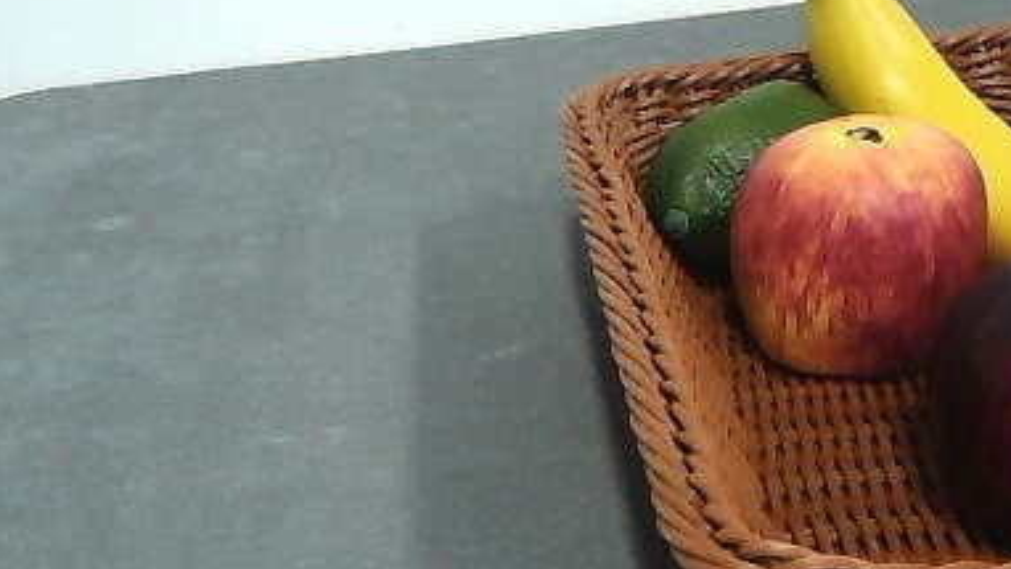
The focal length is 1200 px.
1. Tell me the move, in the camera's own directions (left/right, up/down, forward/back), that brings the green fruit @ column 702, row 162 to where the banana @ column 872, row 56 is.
6 cm right; 4 cm up; 1 cm forward.
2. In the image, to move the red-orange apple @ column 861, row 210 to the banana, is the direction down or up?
Up.
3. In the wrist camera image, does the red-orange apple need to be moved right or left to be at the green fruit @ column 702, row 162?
Left.
